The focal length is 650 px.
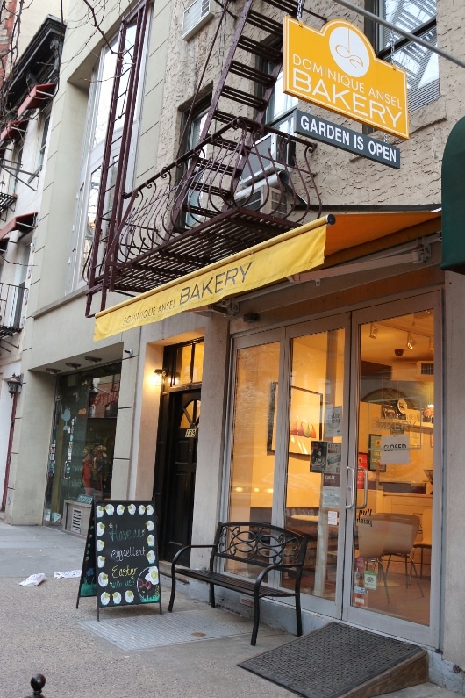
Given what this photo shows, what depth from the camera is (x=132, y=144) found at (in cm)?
1139

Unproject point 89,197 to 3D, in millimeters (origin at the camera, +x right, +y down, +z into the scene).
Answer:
(-2924, -3093, 13185)

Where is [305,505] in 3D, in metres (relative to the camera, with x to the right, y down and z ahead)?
(0.75, 1.60, 6.65)

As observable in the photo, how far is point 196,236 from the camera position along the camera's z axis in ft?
21.7

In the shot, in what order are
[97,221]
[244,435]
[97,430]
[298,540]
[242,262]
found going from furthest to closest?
1. [97,430]
2. [97,221]
3. [244,435]
4. [298,540]
5. [242,262]

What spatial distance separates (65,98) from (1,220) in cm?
512

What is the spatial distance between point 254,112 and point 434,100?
2.92 meters

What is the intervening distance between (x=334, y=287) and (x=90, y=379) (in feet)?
25.6

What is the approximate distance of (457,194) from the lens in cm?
413

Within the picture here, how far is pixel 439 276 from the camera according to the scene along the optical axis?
18.0 ft

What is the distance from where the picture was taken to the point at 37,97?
15.7 metres

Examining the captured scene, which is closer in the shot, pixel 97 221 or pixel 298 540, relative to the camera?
pixel 298 540

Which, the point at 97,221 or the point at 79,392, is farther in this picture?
the point at 79,392

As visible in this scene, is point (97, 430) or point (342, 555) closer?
point (342, 555)

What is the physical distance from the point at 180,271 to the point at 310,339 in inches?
77.3

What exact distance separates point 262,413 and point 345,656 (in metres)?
2.98

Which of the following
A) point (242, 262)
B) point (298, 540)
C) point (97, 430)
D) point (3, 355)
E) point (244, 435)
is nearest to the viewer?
point (242, 262)

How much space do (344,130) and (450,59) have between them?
92cm

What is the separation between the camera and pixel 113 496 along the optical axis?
32.2 ft

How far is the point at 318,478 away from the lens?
21.4 feet

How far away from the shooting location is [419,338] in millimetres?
5730

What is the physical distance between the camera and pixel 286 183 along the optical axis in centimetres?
710

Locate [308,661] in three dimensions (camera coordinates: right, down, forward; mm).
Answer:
(588, 2421, 5032)
